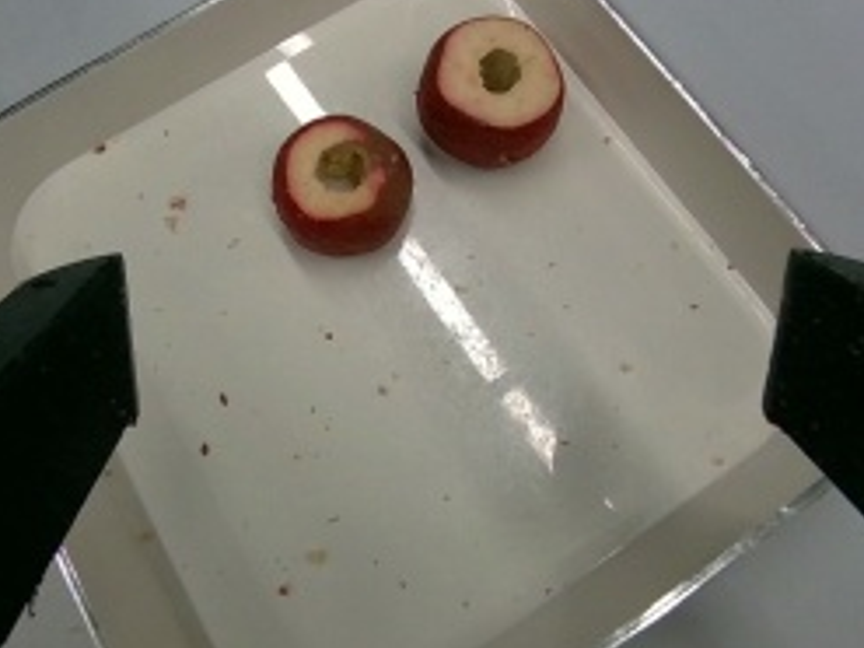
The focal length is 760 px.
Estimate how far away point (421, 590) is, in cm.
14.3
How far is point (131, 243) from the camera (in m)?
0.169
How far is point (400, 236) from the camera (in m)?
0.166
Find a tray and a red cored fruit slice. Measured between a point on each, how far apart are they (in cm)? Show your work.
Tray: at (456, 457), depth: about 15.1 cm
Red cored fruit slice: at (341, 169), depth: about 15.3 cm
Offset across the image: about 6.2 cm
Depth offset = 15.3 - 15.1 = 0.2 cm
Straight-line distance = sqrt(offset across the image^2 + depth offset^2) = sqrt(6.2^2 + 0.2^2) = 6.2 cm
